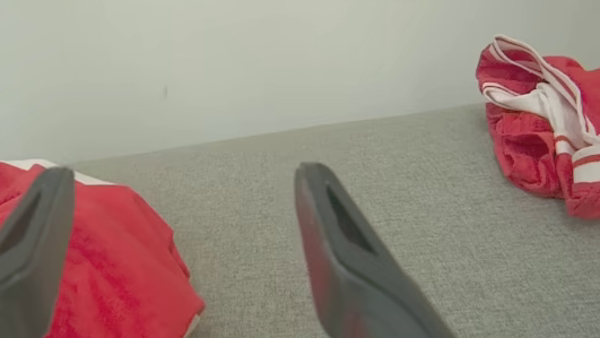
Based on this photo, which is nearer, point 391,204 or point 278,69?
point 391,204

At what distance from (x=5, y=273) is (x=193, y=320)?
0.147 m

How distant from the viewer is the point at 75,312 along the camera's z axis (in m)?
0.191

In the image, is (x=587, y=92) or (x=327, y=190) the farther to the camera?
(x=587, y=92)

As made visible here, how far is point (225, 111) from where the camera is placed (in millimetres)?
608

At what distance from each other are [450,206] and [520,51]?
140 millimetres

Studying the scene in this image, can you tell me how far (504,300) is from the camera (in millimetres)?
259

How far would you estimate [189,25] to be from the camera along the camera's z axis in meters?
0.564

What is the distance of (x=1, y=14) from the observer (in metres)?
0.541

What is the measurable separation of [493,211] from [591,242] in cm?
4.7

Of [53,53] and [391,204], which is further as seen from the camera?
[53,53]

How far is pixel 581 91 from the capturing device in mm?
359

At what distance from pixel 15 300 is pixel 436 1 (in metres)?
0.561

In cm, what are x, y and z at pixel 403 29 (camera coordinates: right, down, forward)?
(10.3, -14.1, 58.5)

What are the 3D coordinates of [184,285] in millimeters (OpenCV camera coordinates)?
(-45, 45, 211)

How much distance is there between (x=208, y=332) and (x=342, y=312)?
0.591ft

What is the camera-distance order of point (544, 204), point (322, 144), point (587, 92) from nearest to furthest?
point (544, 204) < point (587, 92) < point (322, 144)

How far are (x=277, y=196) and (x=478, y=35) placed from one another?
1.122 feet

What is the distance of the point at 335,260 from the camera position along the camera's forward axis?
89 mm

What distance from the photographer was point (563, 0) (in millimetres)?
584

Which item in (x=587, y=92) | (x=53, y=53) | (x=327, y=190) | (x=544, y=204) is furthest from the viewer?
(x=53, y=53)

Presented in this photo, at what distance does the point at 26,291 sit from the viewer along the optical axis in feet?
0.253

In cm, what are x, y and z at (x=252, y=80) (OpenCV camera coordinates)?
(-5.2, -9.6, 59.6)
